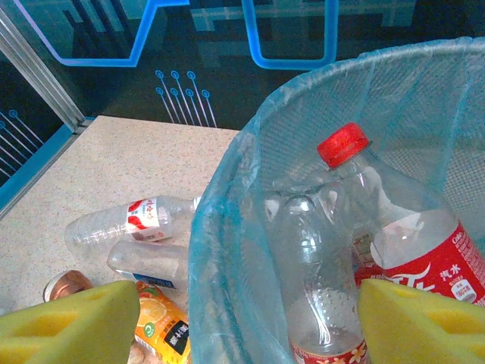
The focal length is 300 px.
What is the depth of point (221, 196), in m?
0.155
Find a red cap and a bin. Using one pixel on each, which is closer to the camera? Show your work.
Red cap: at (347, 142), depth ≈ 18.3 cm
Bin: at (414, 96), depth ≈ 22.0 cm
Compare the depths: 18.3 < 22.0
Closer to the camera: red cap
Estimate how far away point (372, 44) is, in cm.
39.5
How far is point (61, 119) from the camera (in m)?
0.773
